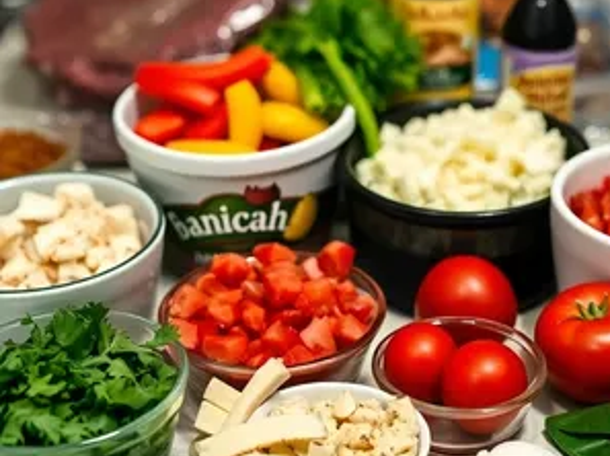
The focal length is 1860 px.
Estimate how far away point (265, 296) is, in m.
1.044
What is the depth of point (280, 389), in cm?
100.7
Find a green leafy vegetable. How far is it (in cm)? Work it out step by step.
Location: (348, 52)
Edge pixels: (305, 11), (391, 99)
Size in the image = √((391 − 305)² + (99 − 11)²) = 123 px
Actual size ≈ 7.9 cm
Depth = focal length × actual size ÷ size in the image = 1860 × 7.9 ÷ 123 = 119.5 cm
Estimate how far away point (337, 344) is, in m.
1.029
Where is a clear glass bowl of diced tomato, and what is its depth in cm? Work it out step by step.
Location: (276, 313)
Edge pixels: (161, 321), (385, 307)
Size in the image = √((385 − 161)² + (321 − 307)²) = 224 px
Actual size ≈ 12.5 cm
Depth = focal length × actual size ÷ size in the image = 1860 × 12.5 ÷ 224 = 103.8 cm
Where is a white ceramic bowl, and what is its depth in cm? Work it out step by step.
Location: (235, 187)
Edge pixels: (136, 177), (333, 198)
Size in the image = √((333 − 136)² + (198 − 177)²) = 198 px
Actual size ≈ 12.0 cm
Depth = focal length × actual size ÷ size in the image = 1860 × 12.0 ÷ 198 = 112.7 cm
